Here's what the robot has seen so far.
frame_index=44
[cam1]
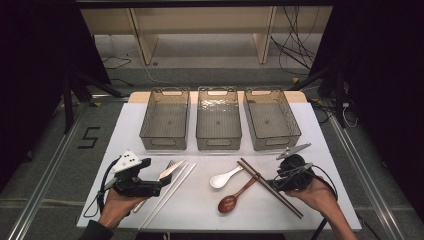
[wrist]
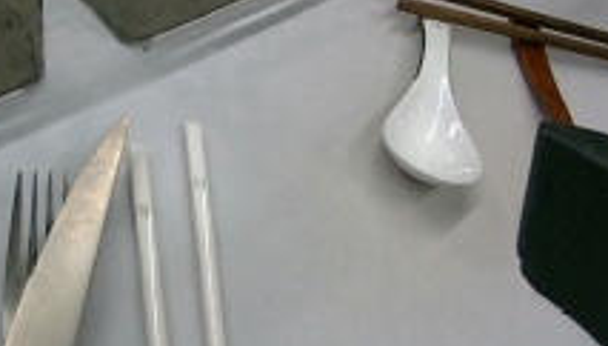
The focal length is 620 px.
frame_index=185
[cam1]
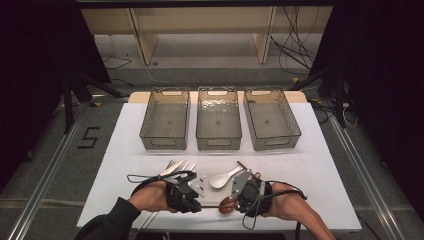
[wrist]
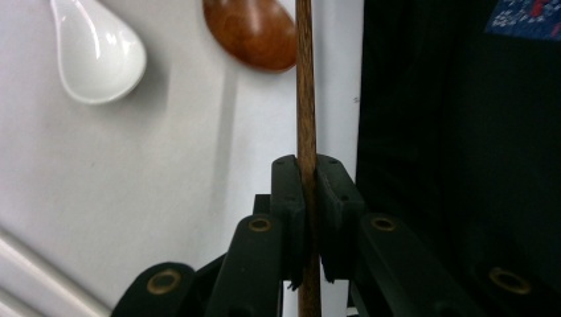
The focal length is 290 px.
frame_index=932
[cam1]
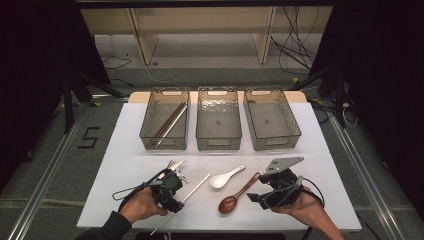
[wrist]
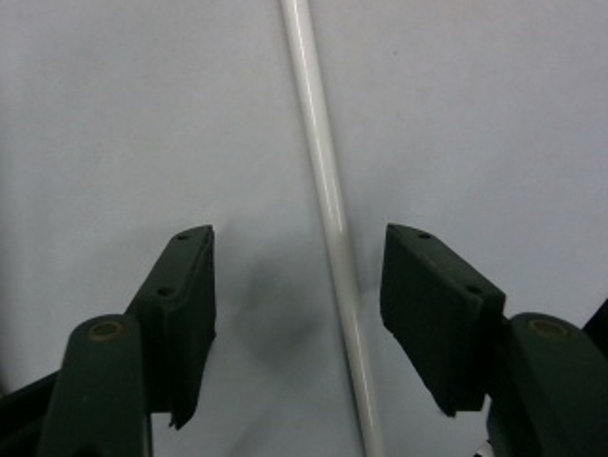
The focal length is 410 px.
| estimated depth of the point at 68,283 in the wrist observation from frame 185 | 14.5 centimeters |
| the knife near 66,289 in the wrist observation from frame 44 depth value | 19.1 centimeters |
